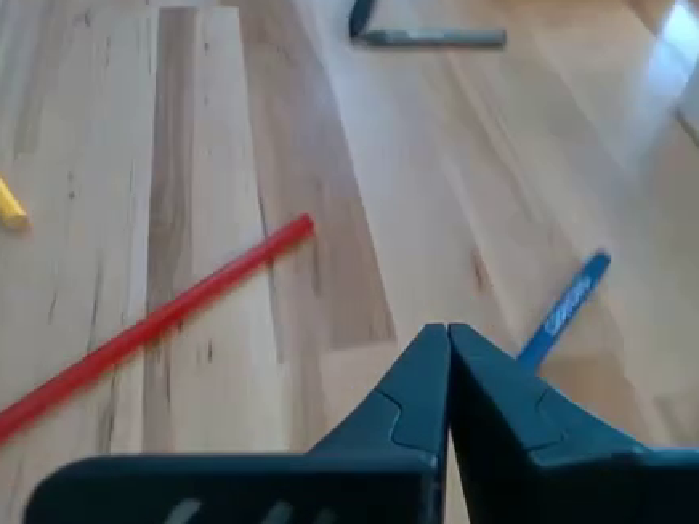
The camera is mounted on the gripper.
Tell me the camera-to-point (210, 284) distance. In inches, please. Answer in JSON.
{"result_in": 7.8}
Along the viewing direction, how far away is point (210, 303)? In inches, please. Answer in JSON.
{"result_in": 7.8}
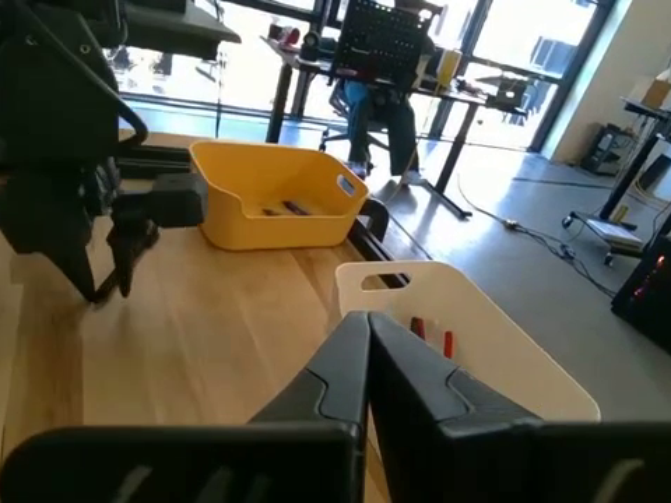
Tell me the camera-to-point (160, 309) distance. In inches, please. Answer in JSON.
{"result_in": 15.6}
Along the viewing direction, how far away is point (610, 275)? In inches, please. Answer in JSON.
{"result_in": 114.6}
